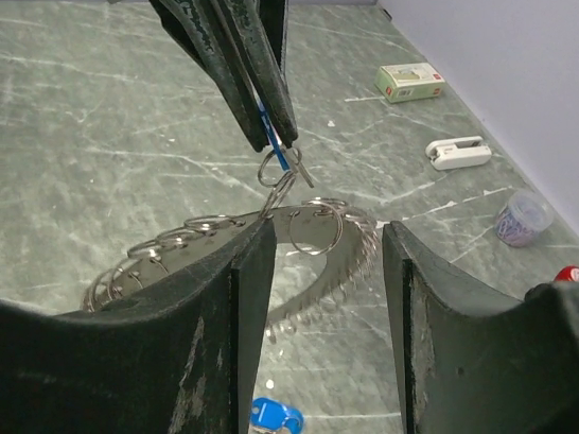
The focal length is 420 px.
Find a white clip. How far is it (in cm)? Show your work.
Position in the image: (454, 153)
Edges: (456, 138), (460, 166)
Size in the image = √((460 − 456)² + (166 − 138)²) = 28 px
Physical size ≈ 4.4 cm
Distance = focal length × physical size ÷ size in the image = 420 × 4.4 ÷ 28 = 66.0 cm
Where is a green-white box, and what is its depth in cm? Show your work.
Position in the image: (402, 83)
Edges: (375, 85), (443, 80)
Size in the image = √((443 − 375)² + (85 − 80)²) = 68 px
Physical size ≈ 11.9 cm
Distance = focal length × physical size ÷ size in the image = 420 × 11.9 ÷ 68 = 73.5 cm
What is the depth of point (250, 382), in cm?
11.3
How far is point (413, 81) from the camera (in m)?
0.690
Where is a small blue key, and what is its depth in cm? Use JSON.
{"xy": [269, 415], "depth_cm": 35.2}
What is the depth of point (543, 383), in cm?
3.8
